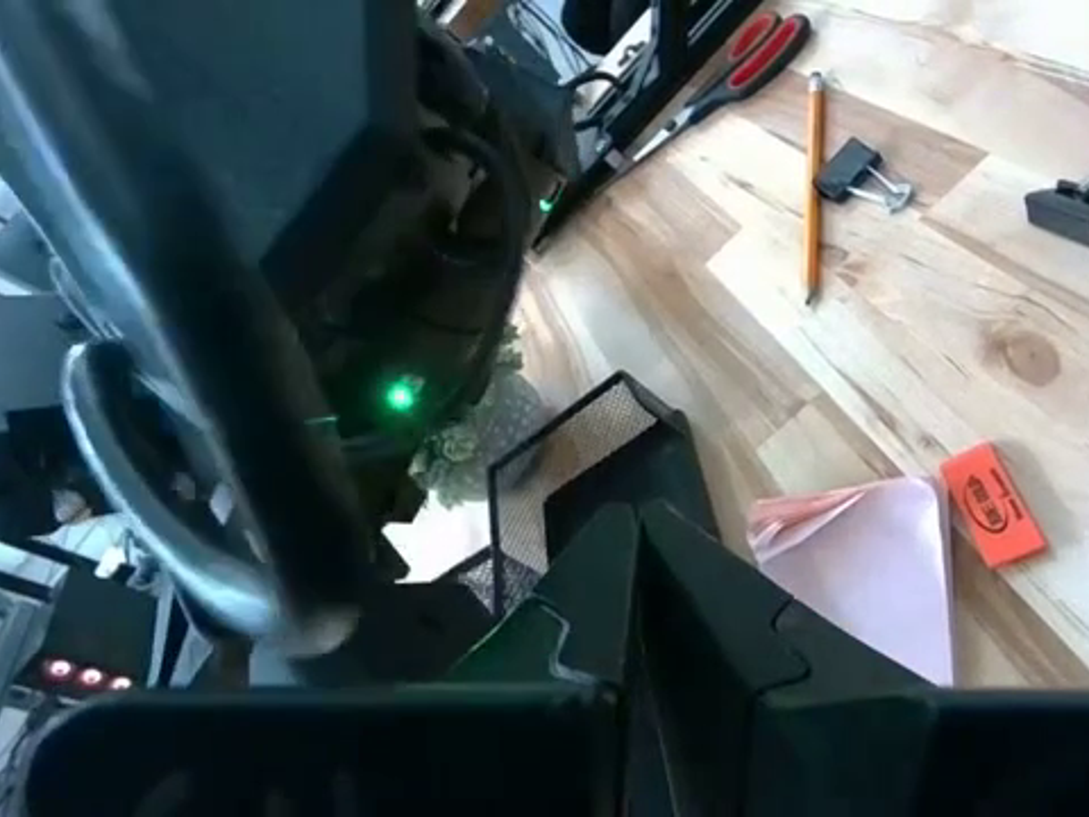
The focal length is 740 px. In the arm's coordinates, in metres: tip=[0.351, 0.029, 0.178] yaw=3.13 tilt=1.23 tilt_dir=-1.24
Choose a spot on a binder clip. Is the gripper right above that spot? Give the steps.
Binder clip: pixel (856, 162)
Going straight down, the gripper lands at: (1081, 806)
Gap right in the picture ~ 0.024 m (measured in the arm's xy plane; from this camera angle, the point appears left of the landing spot)
Gap up in the picture ~ 0.314 m
Picture right, in the arm's axes = (cos(yaw), sin(yaw)) = (cos(3.13), sin(3.13)) = (-1.000, 0.012)
Picture up, in the arm's axes = (-sin(yaw), cos(yaw)) = (-0.012, -1.000)
Move = gap right * picture right + gap up * picture up = 0.024 * (-1.000, 0.012) + 0.314 * (-0.012, -1.000) = (-0.028, -0.314) m
Target = tip + move = (0.351, 0.029) + (-0.028, -0.314) = (0.323, -0.285) m
Length of the move = sqrt((-0.028)**2 + (-0.314)**2) = 0.315 m
Lined up (within 0.02 m)? 0.315 >= 0.02, so no
